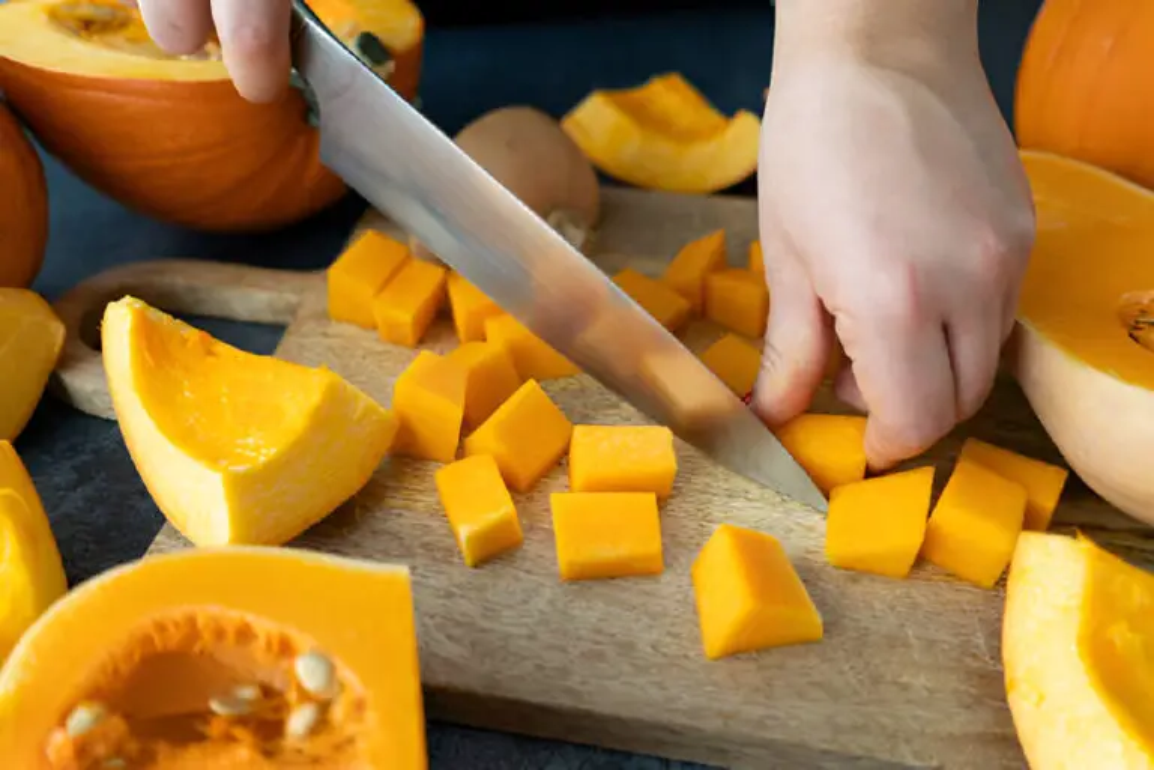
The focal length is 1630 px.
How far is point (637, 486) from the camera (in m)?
0.516
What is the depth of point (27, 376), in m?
0.552
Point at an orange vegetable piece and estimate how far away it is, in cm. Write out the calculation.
Pixel: (750, 594)
Edge pixels: (708, 540), (789, 644)
Span in the image = √((789 − 708)² + (644 − 540)²) = 132 px
Real span ≈ 3.8 cm
Distance from the camera = focal length × real span ÷ span in the image = 1630 × 3.8 ÷ 132 = 46.9 cm
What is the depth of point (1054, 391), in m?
0.496
